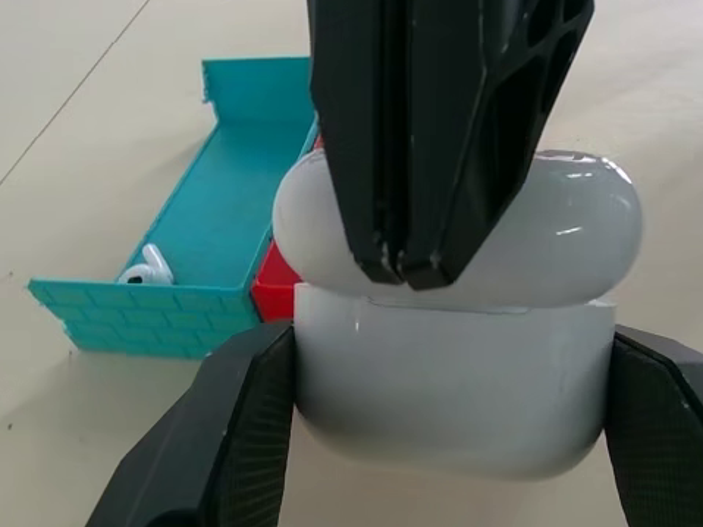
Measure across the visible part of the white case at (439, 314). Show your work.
Real size ≈ 5.0 cm
Edge pixels: (294, 314), (614, 314)
Size in the image = 614 - 294 = 320 px
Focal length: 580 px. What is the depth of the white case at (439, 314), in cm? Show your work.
Depth = focal length × real size / size in the image = 580 × 5.0 / 320 = 9.1 cm
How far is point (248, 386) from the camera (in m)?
0.074
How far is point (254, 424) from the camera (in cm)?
7.3
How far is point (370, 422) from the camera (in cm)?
8.9
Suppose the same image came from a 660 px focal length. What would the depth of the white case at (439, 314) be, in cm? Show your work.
Depth = focal length × real size / size in the image = 660 × 5.0 / 320 = 10.3 cm
